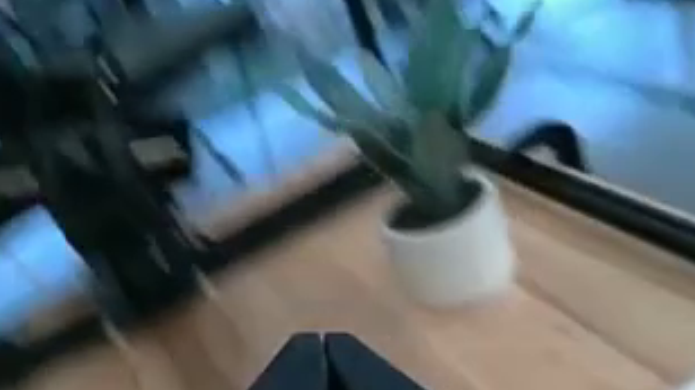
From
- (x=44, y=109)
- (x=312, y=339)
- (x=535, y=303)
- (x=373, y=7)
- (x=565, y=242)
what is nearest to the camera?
(x=312, y=339)

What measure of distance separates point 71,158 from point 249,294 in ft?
0.919

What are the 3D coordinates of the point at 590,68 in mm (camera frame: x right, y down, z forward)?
(954, -499, 3095)

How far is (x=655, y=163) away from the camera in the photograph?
2.355 m

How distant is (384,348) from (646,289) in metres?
0.197

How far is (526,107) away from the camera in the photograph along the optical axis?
117.92 inches

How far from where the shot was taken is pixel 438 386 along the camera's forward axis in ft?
1.753

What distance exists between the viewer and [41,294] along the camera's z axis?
0.886 m

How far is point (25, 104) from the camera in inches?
21.91

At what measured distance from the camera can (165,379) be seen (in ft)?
2.132

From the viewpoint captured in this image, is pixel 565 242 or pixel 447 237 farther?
pixel 565 242

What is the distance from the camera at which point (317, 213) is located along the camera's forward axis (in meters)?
0.830

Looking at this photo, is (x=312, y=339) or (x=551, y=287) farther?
(x=551, y=287)

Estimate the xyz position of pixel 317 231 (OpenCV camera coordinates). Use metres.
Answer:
(-0.035, 0.040, 0.801)

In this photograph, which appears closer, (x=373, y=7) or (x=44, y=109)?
(x=44, y=109)

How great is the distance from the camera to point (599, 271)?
589 millimetres

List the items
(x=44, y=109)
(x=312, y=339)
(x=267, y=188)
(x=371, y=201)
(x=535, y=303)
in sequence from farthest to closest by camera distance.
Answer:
(x=267, y=188) → (x=371, y=201) → (x=535, y=303) → (x=44, y=109) → (x=312, y=339)

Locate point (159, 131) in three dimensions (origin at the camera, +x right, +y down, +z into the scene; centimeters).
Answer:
(-15.4, -5.1, 58.4)

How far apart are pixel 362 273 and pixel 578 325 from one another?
0.709 feet

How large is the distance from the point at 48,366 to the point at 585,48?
295.2 cm

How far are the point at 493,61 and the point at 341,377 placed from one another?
50.0 cm

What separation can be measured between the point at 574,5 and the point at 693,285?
11.374 feet

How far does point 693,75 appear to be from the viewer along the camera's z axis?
2.747 m
